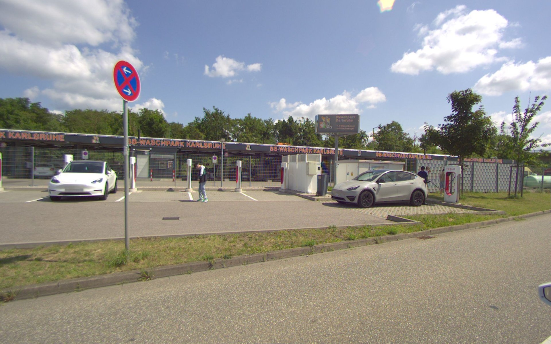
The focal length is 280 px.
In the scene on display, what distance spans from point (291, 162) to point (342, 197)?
7131 mm

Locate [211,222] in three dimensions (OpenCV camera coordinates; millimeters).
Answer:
(-1831, 1294, 7872)

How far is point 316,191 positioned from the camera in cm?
1511

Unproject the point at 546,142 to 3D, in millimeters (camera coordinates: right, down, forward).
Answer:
(16404, -1872, 17208)

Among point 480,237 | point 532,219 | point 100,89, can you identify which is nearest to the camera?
point 100,89

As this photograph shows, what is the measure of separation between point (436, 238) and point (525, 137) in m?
14.7

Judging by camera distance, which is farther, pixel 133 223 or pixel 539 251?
pixel 133 223

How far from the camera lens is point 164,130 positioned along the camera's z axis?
6882 cm

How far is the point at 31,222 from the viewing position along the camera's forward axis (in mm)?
7296

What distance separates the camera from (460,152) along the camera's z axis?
14.5 meters

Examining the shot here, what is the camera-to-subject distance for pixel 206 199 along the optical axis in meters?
12.7

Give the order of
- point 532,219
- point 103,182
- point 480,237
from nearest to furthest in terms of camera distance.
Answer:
point 480,237 < point 532,219 < point 103,182

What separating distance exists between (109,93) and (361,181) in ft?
32.9

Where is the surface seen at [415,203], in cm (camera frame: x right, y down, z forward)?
(630, 129, 1294)

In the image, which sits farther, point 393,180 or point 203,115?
point 203,115

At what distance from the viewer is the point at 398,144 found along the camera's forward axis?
225ft

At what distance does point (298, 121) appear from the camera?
73.4 metres

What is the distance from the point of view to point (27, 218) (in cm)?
770

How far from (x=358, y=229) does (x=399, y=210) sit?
4.66m

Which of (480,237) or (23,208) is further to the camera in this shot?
(23,208)

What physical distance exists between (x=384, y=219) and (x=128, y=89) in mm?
7651

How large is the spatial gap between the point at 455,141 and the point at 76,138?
97.5ft

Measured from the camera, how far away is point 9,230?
624 cm
